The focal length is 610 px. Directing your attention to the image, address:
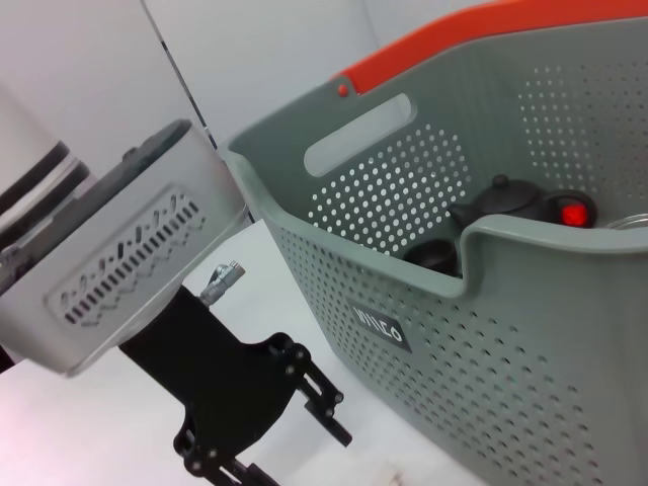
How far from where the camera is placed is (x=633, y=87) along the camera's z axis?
419mm

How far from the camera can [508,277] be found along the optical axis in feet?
0.688

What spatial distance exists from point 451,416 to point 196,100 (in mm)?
724

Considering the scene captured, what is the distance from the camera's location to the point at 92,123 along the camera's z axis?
2.847 ft

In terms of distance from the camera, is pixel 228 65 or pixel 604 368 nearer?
pixel 604 368

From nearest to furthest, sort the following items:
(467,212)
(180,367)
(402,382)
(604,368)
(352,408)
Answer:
(604,368)
(180,367)
(402,382)
(352,408)
(467,212)

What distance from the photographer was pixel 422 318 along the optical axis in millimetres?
281

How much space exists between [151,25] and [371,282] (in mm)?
703

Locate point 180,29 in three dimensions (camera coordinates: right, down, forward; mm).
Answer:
(-211, -307, 875)

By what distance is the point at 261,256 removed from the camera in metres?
0.717

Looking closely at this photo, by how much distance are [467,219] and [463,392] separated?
251 millimetres

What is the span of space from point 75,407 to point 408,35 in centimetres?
45.4

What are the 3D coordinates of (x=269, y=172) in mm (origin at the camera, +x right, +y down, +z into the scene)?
(-45, -56, 461)

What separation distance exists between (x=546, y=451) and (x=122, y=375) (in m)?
0.457

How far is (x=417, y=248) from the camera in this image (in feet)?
1.764

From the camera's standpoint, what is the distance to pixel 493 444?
0.980 ft

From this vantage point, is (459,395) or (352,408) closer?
(459,395)

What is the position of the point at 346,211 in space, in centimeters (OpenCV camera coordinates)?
(1.4, -3.0, 50.6)

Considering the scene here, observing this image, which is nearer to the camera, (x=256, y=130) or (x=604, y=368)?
(x=604, y=368)

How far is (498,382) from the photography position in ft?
0.856

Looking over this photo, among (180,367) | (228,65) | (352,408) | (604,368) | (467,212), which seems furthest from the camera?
(228,65)

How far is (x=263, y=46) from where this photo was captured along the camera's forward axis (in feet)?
2.935

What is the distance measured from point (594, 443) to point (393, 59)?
0.352m
